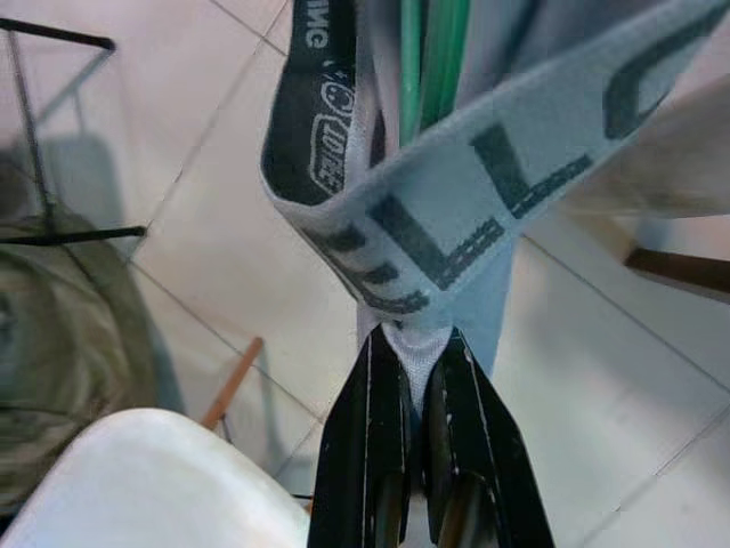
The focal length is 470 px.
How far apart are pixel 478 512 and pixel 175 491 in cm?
65.1

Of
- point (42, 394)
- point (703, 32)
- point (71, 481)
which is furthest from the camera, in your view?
point (42, 394)

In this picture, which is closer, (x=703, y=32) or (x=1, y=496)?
(x=703, y=32)

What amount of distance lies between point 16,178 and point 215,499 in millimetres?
893

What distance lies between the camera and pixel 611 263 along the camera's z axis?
84.0 centimetres

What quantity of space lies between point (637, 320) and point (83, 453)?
919mm

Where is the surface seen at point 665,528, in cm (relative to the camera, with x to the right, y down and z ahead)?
(56.9, 48.5, 86.4)

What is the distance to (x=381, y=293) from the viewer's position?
0.256 ft

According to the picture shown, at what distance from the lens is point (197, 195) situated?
0.970 meters

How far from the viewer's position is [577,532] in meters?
0.891

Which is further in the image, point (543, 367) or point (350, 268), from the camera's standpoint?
point (543, 367)

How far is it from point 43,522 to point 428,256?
79.3 cm

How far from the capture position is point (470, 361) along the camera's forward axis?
0.264 feet

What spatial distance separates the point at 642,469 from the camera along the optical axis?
0.863 meters

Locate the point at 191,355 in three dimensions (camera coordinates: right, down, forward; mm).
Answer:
(-377, 179, 988)

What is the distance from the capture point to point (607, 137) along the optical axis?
2.89 inches

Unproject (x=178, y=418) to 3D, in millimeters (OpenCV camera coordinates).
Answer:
(-247, 192, 602)

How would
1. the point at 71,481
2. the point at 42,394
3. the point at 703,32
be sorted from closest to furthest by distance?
the point at 703,32 → the point at 71,481 → the point at 42,394

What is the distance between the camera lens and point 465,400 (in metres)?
0.075

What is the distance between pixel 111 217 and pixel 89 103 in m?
0.252

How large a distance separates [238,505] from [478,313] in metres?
0.593

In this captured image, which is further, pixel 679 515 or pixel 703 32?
pixel 679 515

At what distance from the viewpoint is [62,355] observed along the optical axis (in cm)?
83.4
